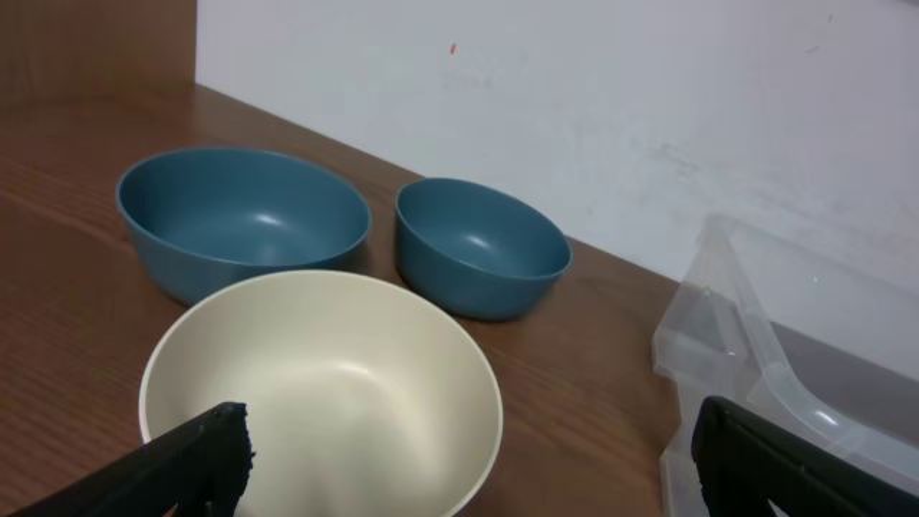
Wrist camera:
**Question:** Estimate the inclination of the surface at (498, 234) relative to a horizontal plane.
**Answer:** 71 deg

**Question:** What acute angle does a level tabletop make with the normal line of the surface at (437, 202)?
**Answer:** 16 deg

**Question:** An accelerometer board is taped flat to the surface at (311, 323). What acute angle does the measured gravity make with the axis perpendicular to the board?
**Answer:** 66 deg

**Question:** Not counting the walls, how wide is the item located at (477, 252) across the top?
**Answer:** 15.4 cm

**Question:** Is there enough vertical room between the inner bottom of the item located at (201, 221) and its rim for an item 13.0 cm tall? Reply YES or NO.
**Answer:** NO

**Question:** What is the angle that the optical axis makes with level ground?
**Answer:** 31 deg

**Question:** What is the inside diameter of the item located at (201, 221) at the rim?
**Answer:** 15.2 cm

